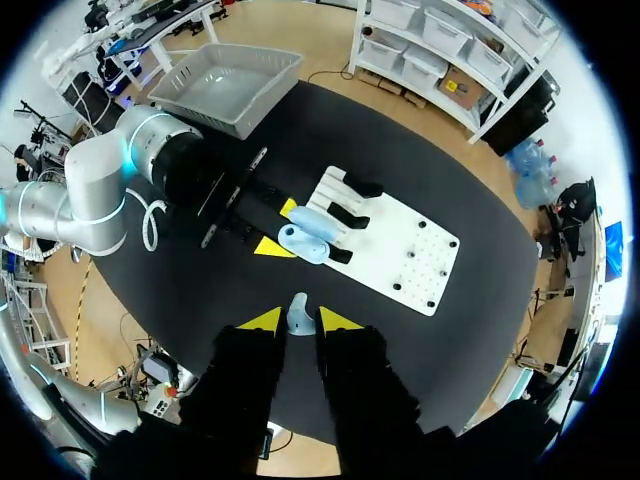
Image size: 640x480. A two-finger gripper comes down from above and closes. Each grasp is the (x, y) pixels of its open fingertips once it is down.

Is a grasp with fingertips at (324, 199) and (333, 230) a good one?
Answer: No

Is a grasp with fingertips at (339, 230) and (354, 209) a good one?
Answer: Yes

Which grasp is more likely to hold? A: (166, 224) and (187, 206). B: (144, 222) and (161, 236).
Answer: B

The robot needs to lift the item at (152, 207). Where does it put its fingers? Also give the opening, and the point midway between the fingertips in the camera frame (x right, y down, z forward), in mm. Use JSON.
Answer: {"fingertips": [[140, 235], [164, 226]], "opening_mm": 59, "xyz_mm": [-254, -4, 277]}

